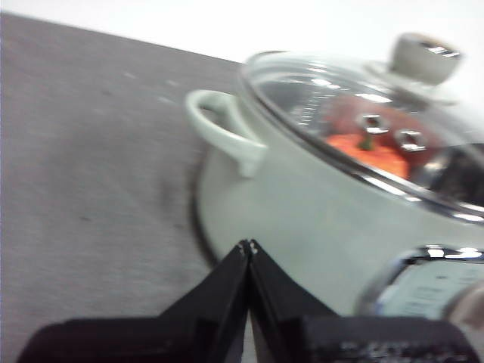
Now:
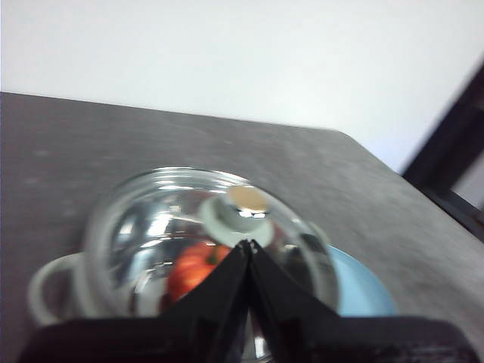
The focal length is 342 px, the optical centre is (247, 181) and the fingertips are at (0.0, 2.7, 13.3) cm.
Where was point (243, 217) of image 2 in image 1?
[434, 54]
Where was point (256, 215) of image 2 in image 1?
[449, 55]
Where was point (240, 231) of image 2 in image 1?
[424, 79]
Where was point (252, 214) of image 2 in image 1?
[443, 52]
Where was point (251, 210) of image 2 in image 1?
[441, 48]
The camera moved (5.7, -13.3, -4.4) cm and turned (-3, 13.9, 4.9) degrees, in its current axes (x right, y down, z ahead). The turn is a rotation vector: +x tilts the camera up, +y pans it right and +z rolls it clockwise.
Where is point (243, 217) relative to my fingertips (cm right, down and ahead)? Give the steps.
In image 1: (434, 54)
Lens distortion: small
Without the rotation = (434, 54) rotated by (3, -13.9, -4.9) degrees = (329, 35)
Shift in y = 35 - 217 = -182 px
Pixels from centre = 35 - 181 = -146 px
Depth = (focal length * move down - pixels from centre * move ahead) / shift = (342 * (-13.3) - (-146) * (-4.4)) / (-182) = (-4548.6 - 642.4) / (-182) = -5191 / (-182) = 28.5 cm
Right of the camera = (x - centre x) * depth / focal length = (243 - 247) * 28.5 / 342 = -0.3 cm
Down from the camera = (y - centre y) * depth / focal length = (217 - 181) * 28.5 / 342 = 3.0 cm
From the fingertips = (right, down, depth) - fingertips = (-0.3, 3.0, 28.5) - (0.0, 2.7, 13.3) = (-0.3, 0.3, 15.2) cm
Between the fingers? no
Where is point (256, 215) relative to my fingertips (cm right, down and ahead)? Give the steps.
In image 1: (449, 55)
Lens distortion: small
Without the rotation = (449, 55) rotated by (3, -13.9, -4.9) degrees = (342, 36)
Shift in y = 36 - 215 = -179 px
Pixels from centre = 36 - 181 = -145 px
Depth = (focal length * move down - pixels from centre * move ahead) / shift = (342 * (-13.3) - (-145) * (-4.4)) / (-179) = (-4548.6 - 638) / (-179) = -5186.6 / (-179) = 29.0 cm
Right of the camera = (x - centre x) * depth / focal length = (256 - 247) * 29.0 / 342 = 0.8 cm
Down from the camera = (y - centre y) * depth / focal length = (215 - 181) * 29.0 / 342 = 2.9 cm
From the fingertips = (right, down, depth) - fingertips = (0.8, 2.9, 29.0) - (0.0, 2.7, 13.3) = (0.8, 0.2, 15.7) cm
Between the fingers? no
